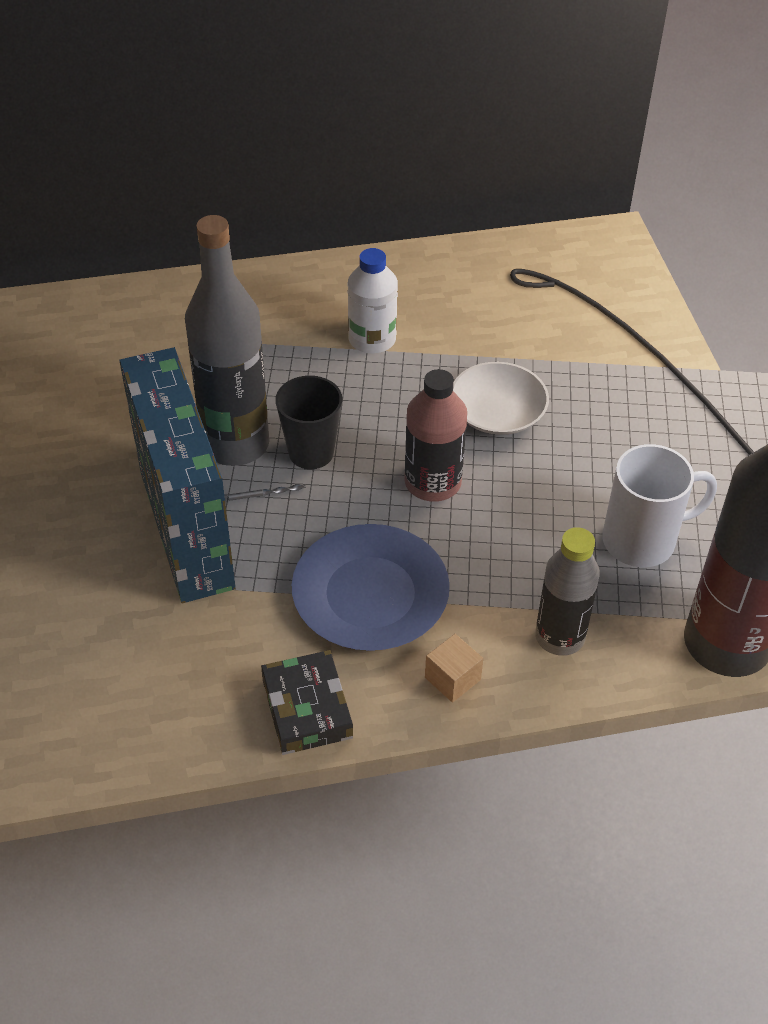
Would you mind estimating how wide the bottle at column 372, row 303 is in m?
About 0.06 metres
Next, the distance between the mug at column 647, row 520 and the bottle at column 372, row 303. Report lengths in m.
About 0.42 metres
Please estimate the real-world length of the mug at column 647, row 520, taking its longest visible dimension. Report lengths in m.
About 0.13 metres
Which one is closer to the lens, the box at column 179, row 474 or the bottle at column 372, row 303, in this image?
The box
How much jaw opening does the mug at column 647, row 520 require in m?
About 0.08 metres
